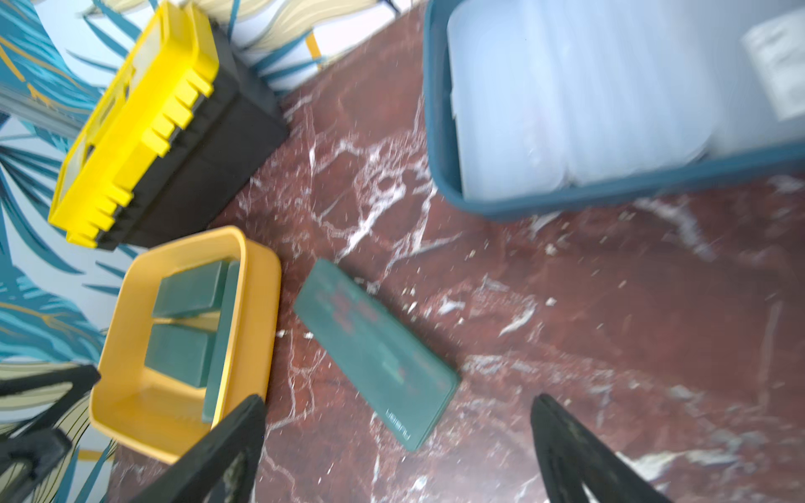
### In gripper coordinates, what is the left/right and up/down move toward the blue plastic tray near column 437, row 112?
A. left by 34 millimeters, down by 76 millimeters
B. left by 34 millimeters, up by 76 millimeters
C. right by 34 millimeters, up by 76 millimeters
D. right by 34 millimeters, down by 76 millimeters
C. right by 34 millimeters, up by 76 millimeters

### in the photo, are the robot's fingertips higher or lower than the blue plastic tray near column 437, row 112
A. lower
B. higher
A. lower

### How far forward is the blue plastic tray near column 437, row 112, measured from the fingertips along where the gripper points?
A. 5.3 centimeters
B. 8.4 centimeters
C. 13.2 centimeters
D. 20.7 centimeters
D. 20.7 centimeters

